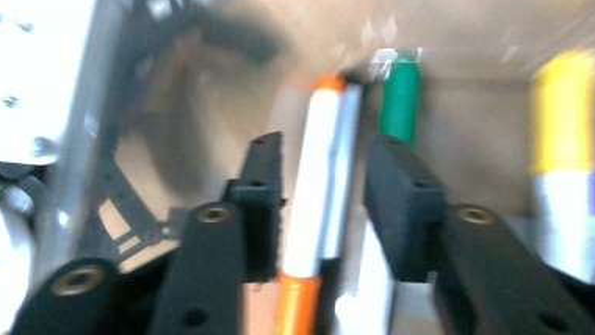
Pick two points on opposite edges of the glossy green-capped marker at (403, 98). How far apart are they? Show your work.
Actual size ≈ 1.6 cm
Opposite edges: (383, 96), (418, 100)
Size in pixels = √((418 − 383)² + (100 − 96)²) = 35 px
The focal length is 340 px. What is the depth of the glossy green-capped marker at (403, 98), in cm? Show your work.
Distance = focal length × actual size / size in pixels = 340 × 1.6 / 35 = 15.5 cm
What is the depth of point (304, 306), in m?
0.144
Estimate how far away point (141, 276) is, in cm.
6.4
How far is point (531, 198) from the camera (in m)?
0.148
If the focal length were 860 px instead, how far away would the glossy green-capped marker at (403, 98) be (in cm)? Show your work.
Distance = focal length × actual size / size in pixels = 860 × 1.6 / 35 = 39.3 cm
